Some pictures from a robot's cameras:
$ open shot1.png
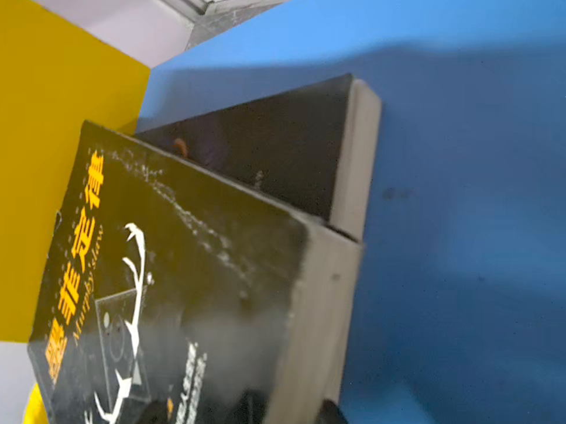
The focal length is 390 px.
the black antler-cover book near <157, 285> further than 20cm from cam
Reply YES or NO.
NO.
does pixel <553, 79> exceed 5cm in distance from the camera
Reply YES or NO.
YES.
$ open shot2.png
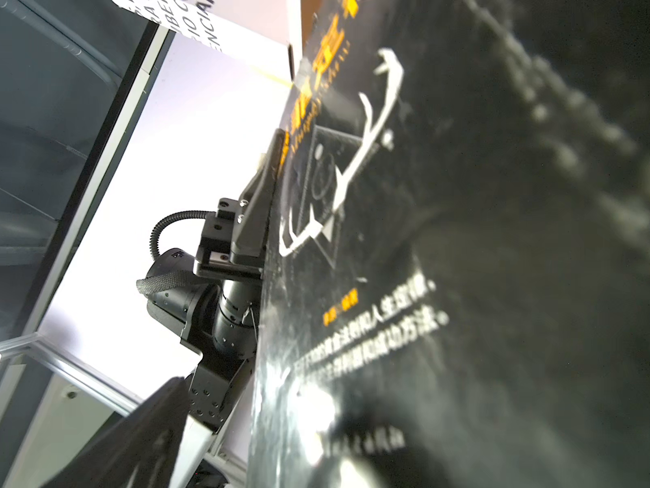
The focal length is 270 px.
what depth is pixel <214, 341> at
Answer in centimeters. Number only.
27.1
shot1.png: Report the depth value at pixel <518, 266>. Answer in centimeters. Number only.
10.1
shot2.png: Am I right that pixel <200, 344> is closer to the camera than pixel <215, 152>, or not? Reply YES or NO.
YES.
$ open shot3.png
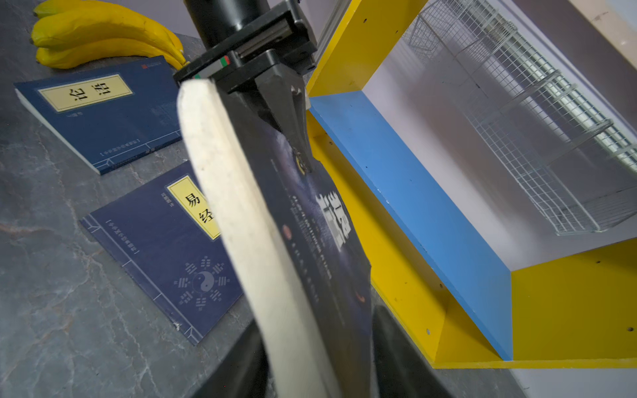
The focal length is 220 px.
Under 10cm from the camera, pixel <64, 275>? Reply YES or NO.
NO.
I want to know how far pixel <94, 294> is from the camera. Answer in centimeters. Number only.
23.6
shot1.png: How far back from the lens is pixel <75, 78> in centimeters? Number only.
25.4
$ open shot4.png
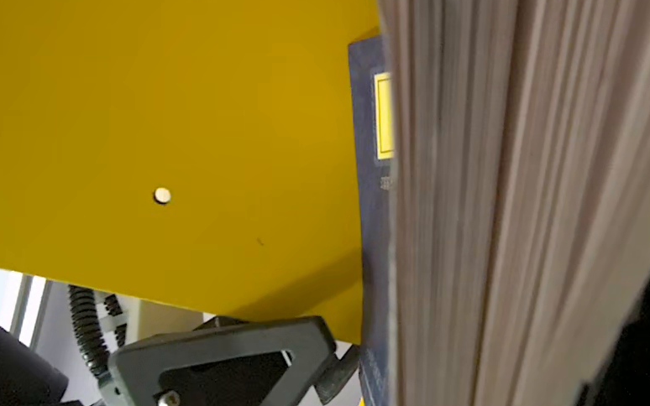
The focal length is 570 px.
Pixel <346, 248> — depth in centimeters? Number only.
24.5
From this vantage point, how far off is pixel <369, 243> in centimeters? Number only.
23.4
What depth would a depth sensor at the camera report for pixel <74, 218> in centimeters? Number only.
22.7
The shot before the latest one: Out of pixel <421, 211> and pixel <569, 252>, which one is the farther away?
pixel <569, 252>
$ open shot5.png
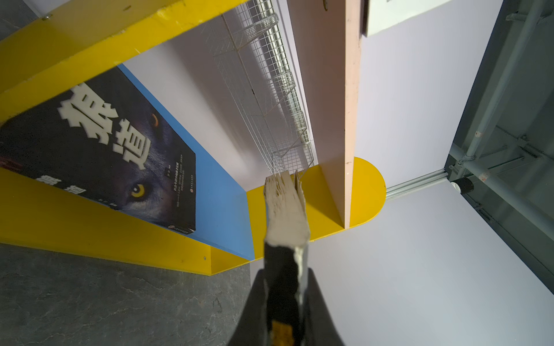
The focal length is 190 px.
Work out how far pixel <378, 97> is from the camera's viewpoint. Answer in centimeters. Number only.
59.1
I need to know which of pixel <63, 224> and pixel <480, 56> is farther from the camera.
pixel <480, 56>
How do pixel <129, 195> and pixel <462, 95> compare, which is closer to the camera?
pixel <129, 195>
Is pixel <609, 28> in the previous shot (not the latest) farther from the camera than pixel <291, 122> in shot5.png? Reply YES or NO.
NO.
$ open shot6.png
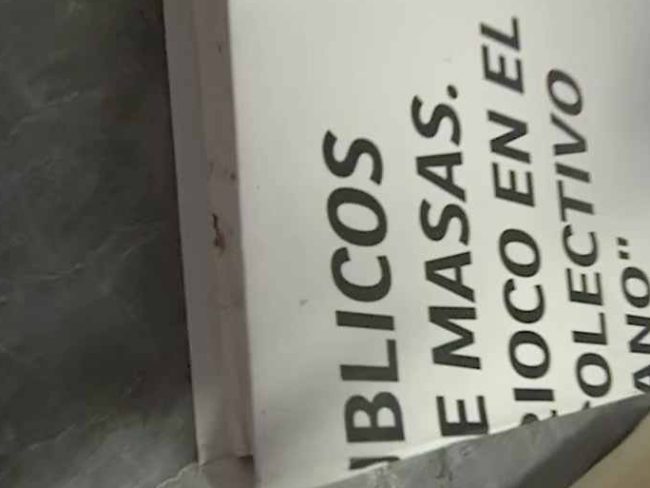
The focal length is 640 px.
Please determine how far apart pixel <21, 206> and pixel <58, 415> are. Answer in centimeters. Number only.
4.4
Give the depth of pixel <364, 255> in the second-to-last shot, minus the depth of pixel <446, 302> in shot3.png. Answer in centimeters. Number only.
27.8
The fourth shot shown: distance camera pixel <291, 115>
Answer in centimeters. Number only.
23.5
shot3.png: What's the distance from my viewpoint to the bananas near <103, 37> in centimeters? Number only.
34.8
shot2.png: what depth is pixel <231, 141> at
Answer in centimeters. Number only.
69.3
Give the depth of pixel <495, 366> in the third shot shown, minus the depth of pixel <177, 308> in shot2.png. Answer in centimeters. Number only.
8.3
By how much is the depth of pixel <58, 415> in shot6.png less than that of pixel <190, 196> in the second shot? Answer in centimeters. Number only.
54.0
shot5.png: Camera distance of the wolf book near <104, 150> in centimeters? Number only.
19.8
